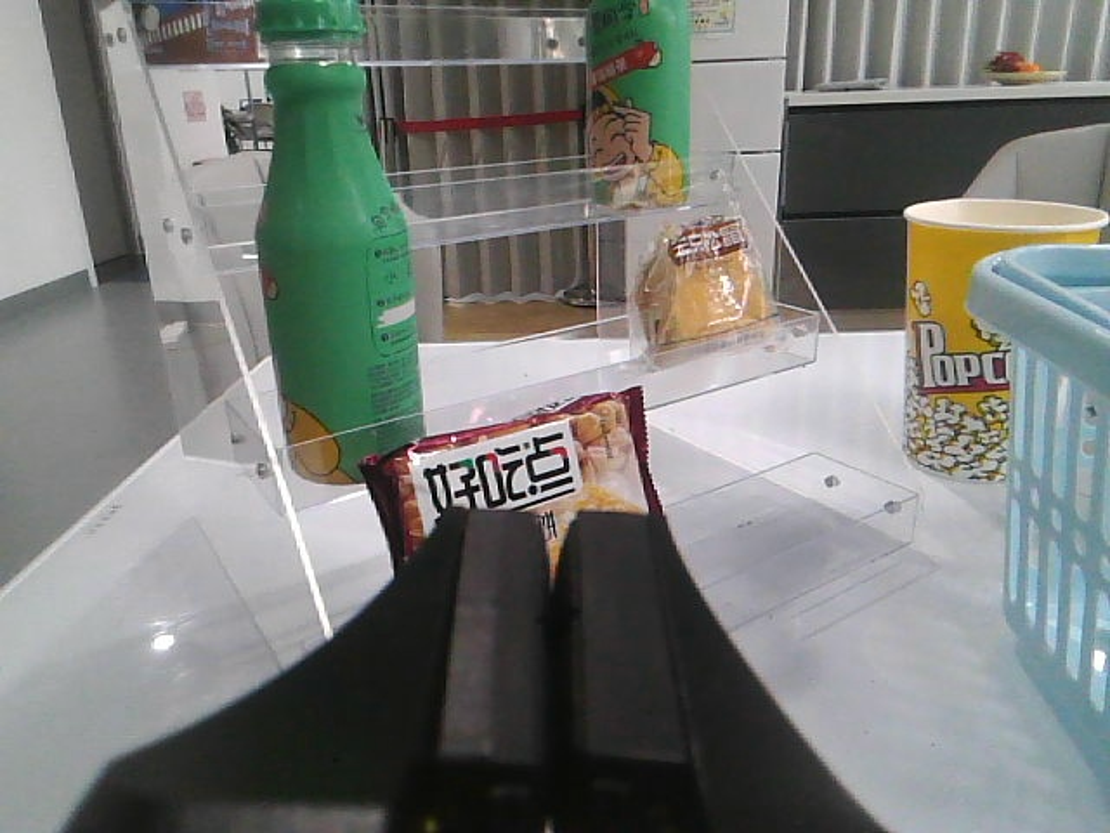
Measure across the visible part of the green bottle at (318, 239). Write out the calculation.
Actual span ≈ 6.3 cm
Edge pixels: (257, 246), (407, 231)
Span in pixels = √((407 - 257)² + (246 - 231)²) = 151 px
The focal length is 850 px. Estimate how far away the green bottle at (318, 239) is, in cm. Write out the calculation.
Depth = focal length × actual span / span in pixels = 850 × 6.3 / 151 = 35.5 cm
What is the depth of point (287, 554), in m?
0.530
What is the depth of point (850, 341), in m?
0.901
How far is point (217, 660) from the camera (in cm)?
43.2
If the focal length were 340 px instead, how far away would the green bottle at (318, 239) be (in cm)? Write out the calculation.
Depth = focal length × actual span / span in pixels = 340 × 6.3 / 151 = 14.2 cm
